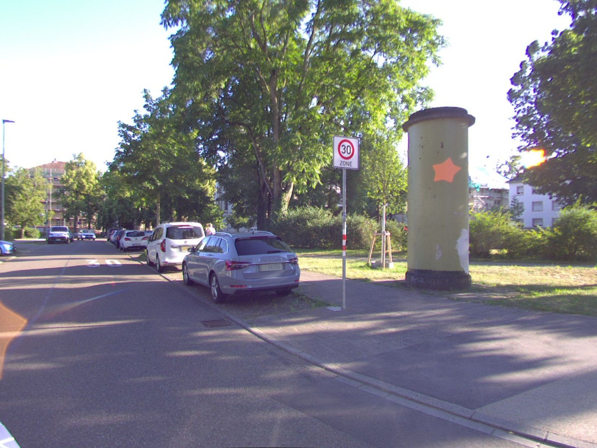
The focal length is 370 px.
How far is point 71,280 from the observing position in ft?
35.0

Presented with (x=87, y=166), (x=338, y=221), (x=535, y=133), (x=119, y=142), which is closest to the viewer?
(x=119, y=142)

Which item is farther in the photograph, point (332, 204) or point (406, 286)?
point (332, 204)

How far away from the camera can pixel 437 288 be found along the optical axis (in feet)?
28.9

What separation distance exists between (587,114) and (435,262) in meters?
6.92

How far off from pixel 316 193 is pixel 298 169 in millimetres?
8387

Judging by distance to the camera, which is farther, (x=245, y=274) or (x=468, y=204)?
(x=468, y=204)

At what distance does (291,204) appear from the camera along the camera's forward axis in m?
29.5

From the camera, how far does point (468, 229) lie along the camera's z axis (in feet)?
29.8

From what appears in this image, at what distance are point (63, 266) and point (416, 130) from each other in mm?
14483

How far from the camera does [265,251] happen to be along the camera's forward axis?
7.46m

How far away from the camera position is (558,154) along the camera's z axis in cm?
5239

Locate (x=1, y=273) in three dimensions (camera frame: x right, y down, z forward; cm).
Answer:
(-1057, 170, 1250)

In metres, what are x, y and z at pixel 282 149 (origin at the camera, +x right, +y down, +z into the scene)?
(-0.98, -4.19, 21.67)

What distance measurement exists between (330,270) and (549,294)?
602 centimetres

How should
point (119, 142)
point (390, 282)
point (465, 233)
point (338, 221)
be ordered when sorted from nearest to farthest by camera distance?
point (465, 233) → point (390, 282) → point (119, 142) → point (338, 221)

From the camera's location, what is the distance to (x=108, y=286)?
9.67m

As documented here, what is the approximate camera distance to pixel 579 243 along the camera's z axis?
16.9 meters

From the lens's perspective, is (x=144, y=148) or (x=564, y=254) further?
(x=144, y=148)

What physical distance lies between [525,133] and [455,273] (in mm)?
51438

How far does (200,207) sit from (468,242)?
3422 centimetres

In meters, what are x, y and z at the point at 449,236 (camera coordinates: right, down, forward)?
(3.45, 0.28, 8.86)

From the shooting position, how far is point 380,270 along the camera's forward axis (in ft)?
42.6
